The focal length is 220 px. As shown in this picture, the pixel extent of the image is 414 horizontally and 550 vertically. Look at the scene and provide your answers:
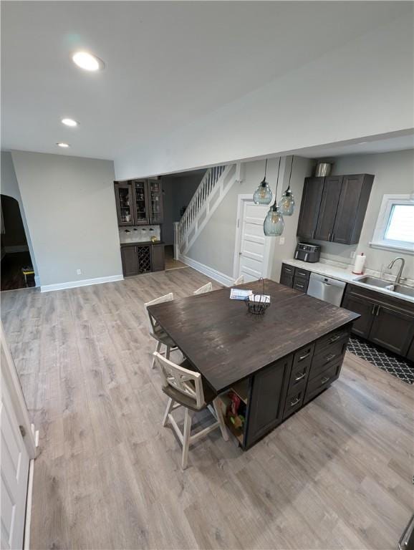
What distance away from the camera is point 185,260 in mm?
7055

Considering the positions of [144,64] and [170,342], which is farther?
[170,342]

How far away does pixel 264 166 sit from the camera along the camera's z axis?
3.97 m

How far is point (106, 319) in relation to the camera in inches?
152

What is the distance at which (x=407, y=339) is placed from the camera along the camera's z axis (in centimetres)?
277

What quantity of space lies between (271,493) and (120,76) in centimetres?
311

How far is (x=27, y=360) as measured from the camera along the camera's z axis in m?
2.85

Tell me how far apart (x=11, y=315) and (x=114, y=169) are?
3515 millimetres

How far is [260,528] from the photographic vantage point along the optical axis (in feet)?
4.69

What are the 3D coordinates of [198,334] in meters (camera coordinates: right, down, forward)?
(-0.08, 0.52, 1.93)

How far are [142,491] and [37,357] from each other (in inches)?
88.9

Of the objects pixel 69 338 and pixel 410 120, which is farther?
pixel 69 338

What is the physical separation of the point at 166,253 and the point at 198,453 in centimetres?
689

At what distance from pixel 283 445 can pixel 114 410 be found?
163cm

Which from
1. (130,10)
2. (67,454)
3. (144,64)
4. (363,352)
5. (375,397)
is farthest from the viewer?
(363,352)

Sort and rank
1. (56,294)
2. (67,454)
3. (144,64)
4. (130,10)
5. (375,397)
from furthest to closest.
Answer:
(56,294) > (375,397) > (67,454) > (144,64) > (130,10)

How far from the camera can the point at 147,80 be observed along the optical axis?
4.99 ft

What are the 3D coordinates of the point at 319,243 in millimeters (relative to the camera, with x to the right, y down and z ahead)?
(2153, -598, 4215)

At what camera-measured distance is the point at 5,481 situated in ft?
4.14

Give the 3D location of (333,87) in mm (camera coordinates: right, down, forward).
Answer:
(722, -1069, 1253)

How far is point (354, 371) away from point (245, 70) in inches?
130

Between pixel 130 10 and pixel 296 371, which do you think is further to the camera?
pixel 296 371

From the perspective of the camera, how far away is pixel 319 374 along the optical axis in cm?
226
